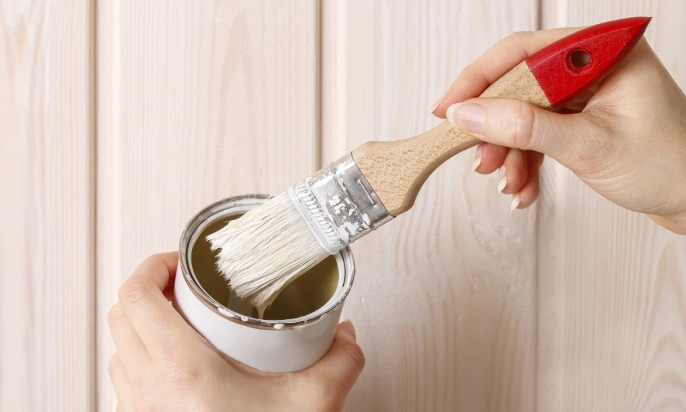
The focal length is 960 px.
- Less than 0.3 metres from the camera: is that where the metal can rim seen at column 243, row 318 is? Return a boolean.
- false
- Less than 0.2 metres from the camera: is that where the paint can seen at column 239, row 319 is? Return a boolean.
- false
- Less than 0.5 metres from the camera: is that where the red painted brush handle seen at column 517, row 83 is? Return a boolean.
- true
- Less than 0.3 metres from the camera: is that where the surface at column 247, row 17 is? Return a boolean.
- false
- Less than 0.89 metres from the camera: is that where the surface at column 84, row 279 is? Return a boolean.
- true
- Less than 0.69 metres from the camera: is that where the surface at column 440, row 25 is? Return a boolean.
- true
